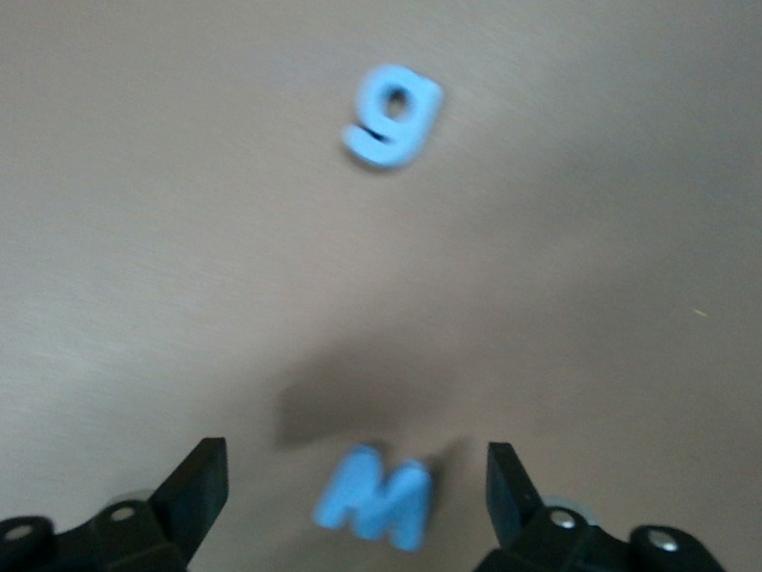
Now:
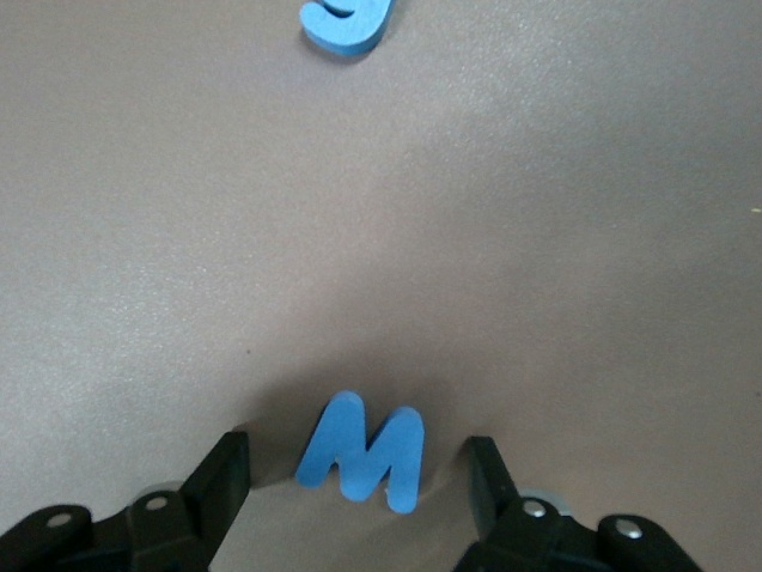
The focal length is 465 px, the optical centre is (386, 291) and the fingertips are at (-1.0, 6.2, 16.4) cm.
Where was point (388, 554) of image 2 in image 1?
out of view
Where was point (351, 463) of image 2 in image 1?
[362, 506]
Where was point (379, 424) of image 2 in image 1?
[390, 473]
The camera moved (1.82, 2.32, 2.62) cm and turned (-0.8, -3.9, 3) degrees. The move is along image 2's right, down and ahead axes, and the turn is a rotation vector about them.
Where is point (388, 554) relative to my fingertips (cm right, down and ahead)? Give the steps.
Same point in image 1: out of view, so can't triangulate
Depth ≈ 15.0 cm
Right of the camera = (x − centre x) × depth / focal length = (388 − 386) × 15.0 / 465 = 0.1 cm
Down from the camera = (y − centre y) × depth / focal length = (554 − 291) × 15.0 / 465 = 8.5 cm
Offset = (right, down, depth) − fingertips = (0.1, 8.5, 15.0) − (-1.0, 6.2, 16.4) = (1.1, 2.3, -1.4) cm
Between the fingers? no
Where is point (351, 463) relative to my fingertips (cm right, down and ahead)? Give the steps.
Same point in image 1: (362, 506)
Lens distortion: small
With the camera's turn undone = (362, 506) rotated by (0.8, 3.9, -3) degrees = (405, 498)
Parallax in x = 405 − 351 = 54 px
Pixels from centre = 405 − 386 = 19 px
Depth = (focal length × move right − pixels from centre × move ahead) / parallax = (465 × 1.82 − 19 × 2.62) / 54 = (846.3 − 49.78) / 54 = 796.52 / 54 = 14.8 cm
Right of the camera = (x − centre x) × depth / focal length = (351 − 386) × 14.8 / 465 = -1.1 cm
Down from the camera = (y − centre y) × depth / focal length = (463 − 291) × 14.8 / 465 = 5.5 cm
Offset = (right, down, depth) − fingertips = (-1.1, 5.5, 14.8) − (-1.0, 6.2, 16.4) = (-0.1, -0.7, -1.6) cm
Between the fingers? yes
